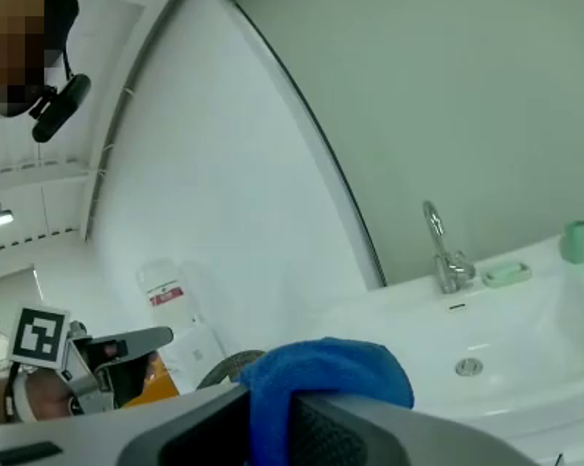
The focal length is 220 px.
Are the camera and the surface at [178, 119] separated by more than 60 cm?
Answer:
Yes.
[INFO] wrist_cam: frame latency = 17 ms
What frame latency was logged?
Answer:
17 ms
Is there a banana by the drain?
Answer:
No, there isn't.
Give me the depth of the tap at [444, 250].
Answer:
56.5 cm.
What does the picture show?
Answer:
A gripper holds a blue cloth near a white sink with a silver faucet and a soap dish, with another gripper bearing a black-and-white marker off to the left.
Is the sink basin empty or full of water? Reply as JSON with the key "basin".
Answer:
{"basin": "empty"}
